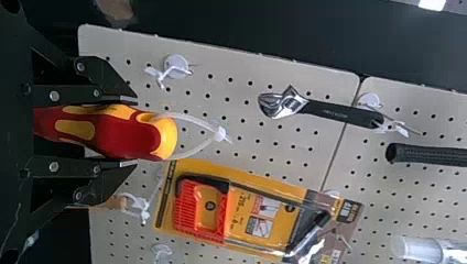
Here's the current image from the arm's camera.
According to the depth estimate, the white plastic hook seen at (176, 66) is 13 in from the camera.
